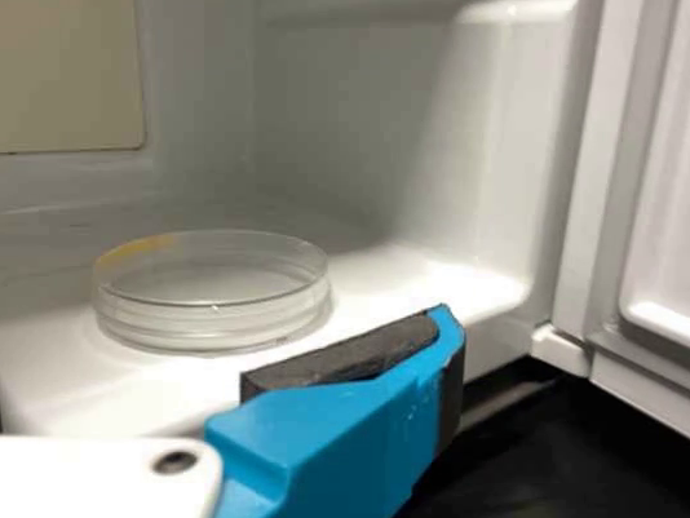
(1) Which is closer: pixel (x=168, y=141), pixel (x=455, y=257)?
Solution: pixel (x=455, y=257)
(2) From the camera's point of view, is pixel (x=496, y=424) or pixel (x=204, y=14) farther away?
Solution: pixel (x=204, y=14)
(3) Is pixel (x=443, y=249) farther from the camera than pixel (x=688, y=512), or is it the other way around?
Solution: pixel (x=443, y=249)
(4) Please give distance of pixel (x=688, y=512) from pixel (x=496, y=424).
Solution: 3.2 inches
